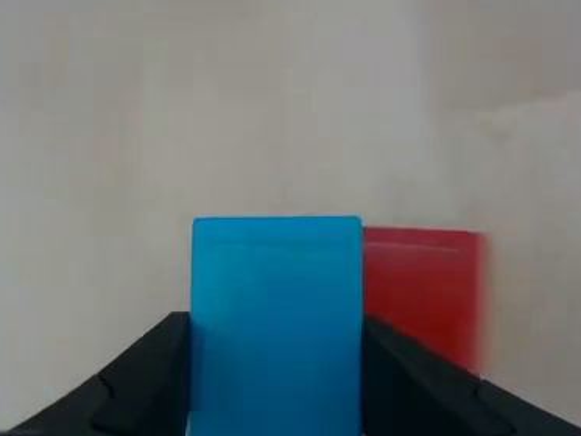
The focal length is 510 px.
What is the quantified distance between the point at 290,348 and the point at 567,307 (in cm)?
8.7

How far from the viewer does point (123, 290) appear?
0.532 ft

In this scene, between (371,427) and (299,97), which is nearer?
(371,427)

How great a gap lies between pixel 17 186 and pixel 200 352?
122 mm

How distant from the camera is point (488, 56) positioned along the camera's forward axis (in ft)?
0.522

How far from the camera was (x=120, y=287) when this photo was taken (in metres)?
0.163

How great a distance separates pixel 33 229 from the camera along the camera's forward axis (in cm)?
17.1

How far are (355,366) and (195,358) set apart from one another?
0.100 feet

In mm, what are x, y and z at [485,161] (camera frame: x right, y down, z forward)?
(55, -16, 154)

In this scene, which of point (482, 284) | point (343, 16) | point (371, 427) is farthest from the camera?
point (343, 16)

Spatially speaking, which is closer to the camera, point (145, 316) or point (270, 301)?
point (270, 301)

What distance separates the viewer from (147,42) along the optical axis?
0.178 m

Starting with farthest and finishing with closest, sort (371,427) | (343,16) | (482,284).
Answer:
(343,16)
(482,284)
(371,427)

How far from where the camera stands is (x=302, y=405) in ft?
0.310

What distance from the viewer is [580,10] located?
158 mm

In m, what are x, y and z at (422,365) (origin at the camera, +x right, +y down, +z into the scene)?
(0.021, 0.023, 0.082)

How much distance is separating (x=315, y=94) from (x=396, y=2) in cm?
3.8

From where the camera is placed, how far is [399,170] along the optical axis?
15.7cm

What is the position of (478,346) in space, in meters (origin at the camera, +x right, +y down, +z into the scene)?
(0.051, 0.036, 0.144)

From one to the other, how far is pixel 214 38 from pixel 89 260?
8.8 centimetres

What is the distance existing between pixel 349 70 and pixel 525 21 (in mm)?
51

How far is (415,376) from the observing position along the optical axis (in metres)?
0.076

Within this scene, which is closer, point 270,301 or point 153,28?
point 270,301
